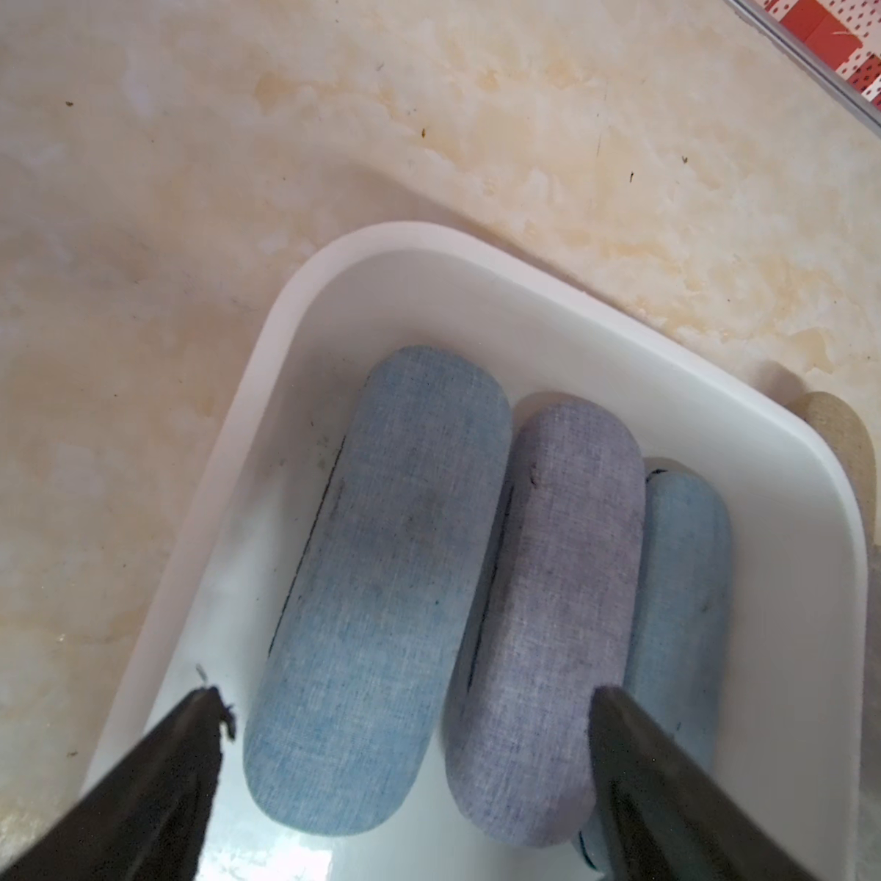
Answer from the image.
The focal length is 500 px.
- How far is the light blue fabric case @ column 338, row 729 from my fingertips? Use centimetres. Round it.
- The light blue fabric case @ column 338, row 729 is 7 centimetres away.
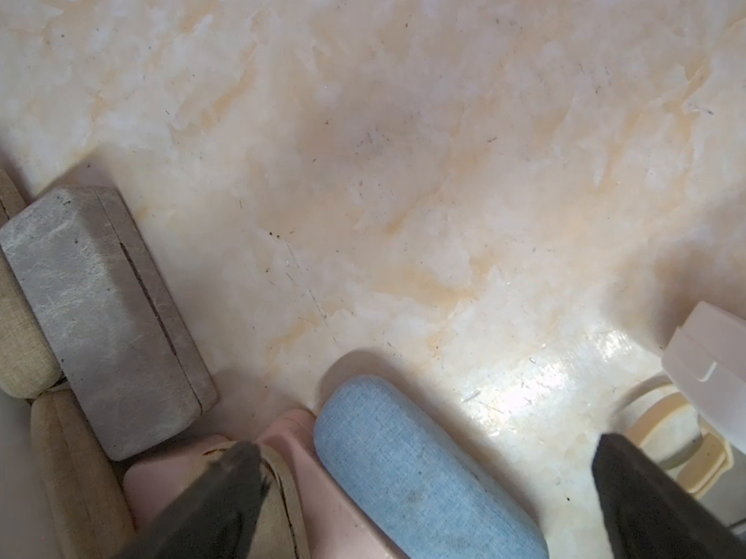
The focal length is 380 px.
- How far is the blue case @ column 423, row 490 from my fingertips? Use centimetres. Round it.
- The blue case @ column 423, row 490 is 15 centimetres away.
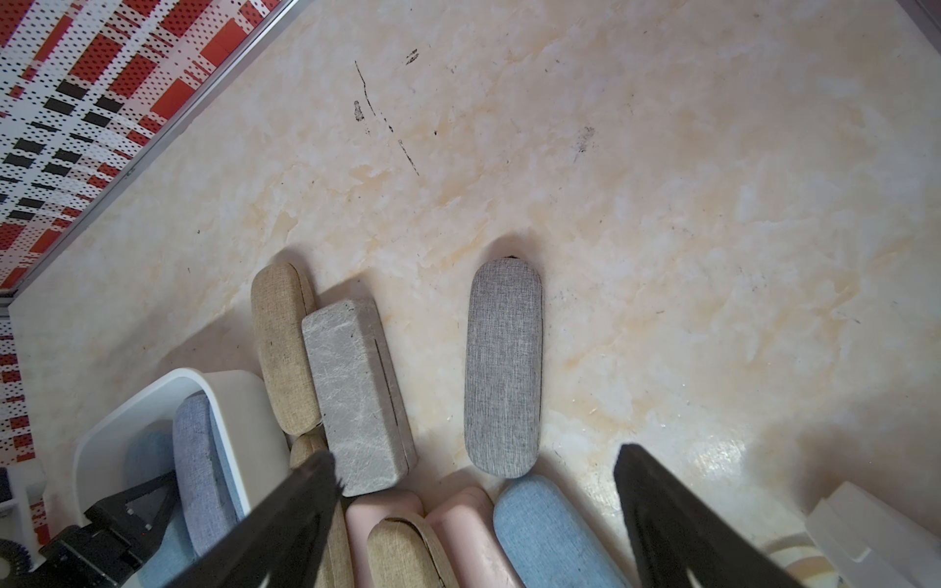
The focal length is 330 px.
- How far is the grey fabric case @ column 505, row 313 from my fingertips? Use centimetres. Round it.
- The grey fabric case @ column 505, row 313 is 17 centimetres away.
